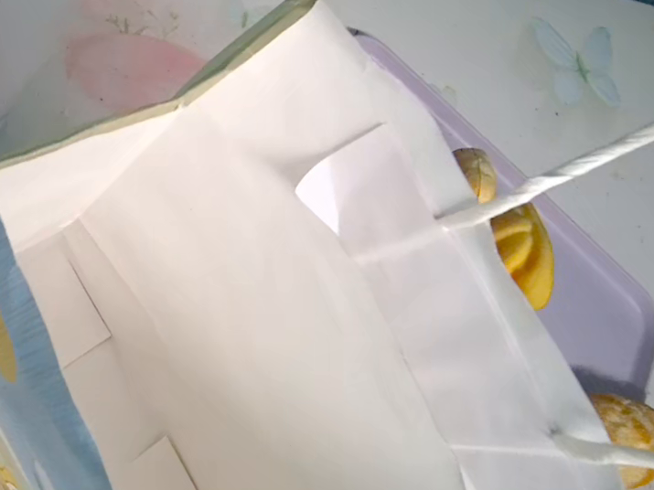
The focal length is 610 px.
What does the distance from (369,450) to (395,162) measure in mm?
118

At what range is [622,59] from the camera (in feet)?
2.627

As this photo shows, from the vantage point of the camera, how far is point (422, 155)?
20.8 cm

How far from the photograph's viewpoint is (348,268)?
23.3 centimetres

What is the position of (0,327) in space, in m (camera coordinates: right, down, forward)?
(-0.080, 0.020, 0.139)

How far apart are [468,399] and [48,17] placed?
0.362m

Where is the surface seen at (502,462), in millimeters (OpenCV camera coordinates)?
(50, 65, 230)

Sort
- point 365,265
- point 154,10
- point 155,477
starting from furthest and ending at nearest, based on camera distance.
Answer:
point 154,10, point 155,477, point 365,265

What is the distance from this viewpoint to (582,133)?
737 millimetres

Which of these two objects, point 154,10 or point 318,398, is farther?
point 154,10

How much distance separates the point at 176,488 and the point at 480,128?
42.2cm

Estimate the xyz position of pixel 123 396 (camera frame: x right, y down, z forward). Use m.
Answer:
(-0.128, 0.093, 0.381)

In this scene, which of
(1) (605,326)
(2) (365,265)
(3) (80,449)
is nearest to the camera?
(3) (80,449)

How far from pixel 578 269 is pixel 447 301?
49.8 centimetres

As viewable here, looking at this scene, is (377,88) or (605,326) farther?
(605,326)

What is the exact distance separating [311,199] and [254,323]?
0.077 meters

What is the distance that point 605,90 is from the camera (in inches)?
30.47

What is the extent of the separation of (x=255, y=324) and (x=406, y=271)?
86 mm

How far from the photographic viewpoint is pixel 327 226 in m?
0.229

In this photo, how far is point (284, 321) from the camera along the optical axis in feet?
0.882

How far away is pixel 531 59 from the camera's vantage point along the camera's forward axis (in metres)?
0.719

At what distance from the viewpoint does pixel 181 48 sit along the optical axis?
47.9 centimetres

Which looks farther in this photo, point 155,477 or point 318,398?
point 155,477
